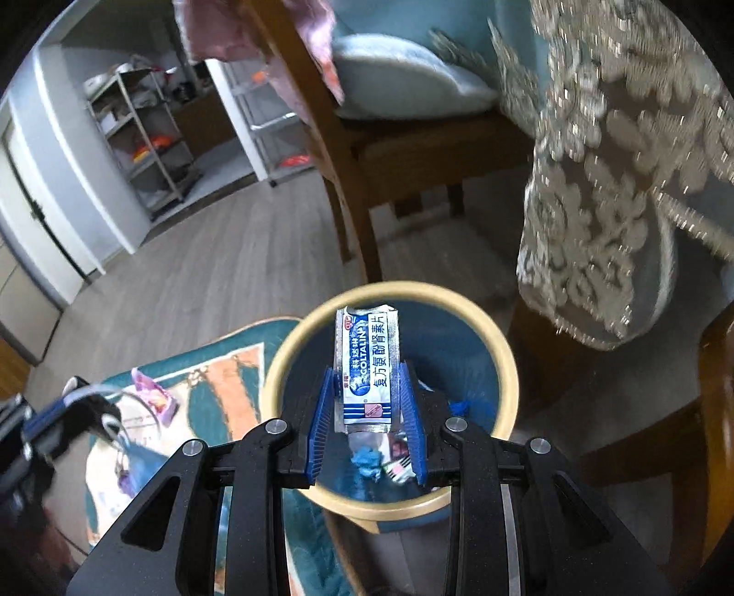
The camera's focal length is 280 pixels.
the blue-and-white medicine packet broader than 69 mm
True or false? false
What does the blue-and-white medicine packet measure lengthwise? A rough figure will do. 55 mm
